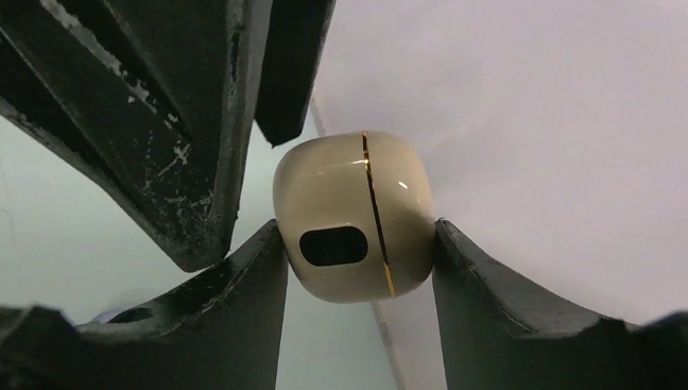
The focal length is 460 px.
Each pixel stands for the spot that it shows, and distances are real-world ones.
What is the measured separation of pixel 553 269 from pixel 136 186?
19.27 inches

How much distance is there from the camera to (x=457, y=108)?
569 mm

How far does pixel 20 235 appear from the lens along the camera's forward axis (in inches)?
15.16

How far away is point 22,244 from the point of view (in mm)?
383

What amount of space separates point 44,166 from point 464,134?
1.466 ft

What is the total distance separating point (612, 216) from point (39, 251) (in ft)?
1.750

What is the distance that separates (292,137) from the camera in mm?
174

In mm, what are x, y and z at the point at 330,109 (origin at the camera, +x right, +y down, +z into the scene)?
(-20, -134, 714)

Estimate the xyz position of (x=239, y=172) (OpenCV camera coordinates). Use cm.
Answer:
(-2.3, -0.5, 10.1)

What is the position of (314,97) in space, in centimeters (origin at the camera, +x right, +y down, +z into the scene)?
(-4.6, -15.8, 73.6)

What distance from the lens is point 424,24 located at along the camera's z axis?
1.955ft

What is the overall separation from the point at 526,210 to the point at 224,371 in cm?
49.4

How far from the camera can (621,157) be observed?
0.448 m

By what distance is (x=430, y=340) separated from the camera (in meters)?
0.607

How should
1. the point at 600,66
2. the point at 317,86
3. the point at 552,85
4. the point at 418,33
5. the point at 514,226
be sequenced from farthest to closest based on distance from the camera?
the point at 317,86 > the point at 418,33 > the point at 514,226 > the point at 552,85 > the point at 600,66

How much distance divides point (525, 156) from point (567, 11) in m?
0.164

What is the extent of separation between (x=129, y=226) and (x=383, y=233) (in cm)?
39.2

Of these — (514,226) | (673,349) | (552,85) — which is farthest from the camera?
(514,226)

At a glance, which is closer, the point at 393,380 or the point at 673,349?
the point at 673,349

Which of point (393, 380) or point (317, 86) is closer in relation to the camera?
point (393, 380)

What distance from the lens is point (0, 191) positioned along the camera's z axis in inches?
15.20

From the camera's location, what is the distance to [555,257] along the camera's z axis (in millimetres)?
495

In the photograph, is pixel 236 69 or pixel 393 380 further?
pixel 393 380
